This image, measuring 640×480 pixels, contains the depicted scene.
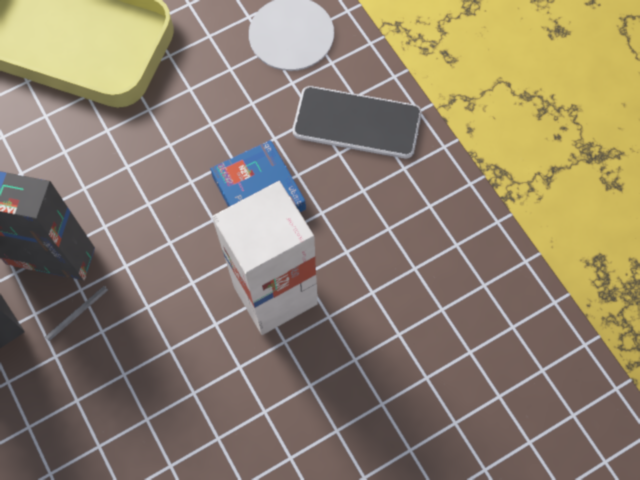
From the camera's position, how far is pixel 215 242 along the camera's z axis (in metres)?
1.036

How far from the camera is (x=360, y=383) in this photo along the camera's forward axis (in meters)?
0.974

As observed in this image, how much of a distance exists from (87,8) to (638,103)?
1.386 meters

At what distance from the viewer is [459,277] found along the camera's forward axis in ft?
3.335

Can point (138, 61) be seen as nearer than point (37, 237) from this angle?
No

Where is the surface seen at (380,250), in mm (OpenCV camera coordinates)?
(68, 12, 1029)

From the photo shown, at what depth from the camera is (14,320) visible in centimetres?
97.6

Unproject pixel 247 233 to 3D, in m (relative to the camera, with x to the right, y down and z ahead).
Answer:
(-0.065, -0.006, 0.822)

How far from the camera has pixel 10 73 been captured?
1121 mm

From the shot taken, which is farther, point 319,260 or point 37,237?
point 319,260

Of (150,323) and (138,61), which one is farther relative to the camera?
(138,61)

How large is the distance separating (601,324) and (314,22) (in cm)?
106.3

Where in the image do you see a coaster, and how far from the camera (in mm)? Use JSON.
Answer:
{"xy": [291, 34], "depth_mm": 1132}

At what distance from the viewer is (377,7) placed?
219.9 cm

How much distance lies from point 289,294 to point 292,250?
0.369ft

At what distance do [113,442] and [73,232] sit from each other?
223mm

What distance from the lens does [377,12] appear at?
219.3cm

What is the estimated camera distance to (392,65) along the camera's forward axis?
1.118 metres
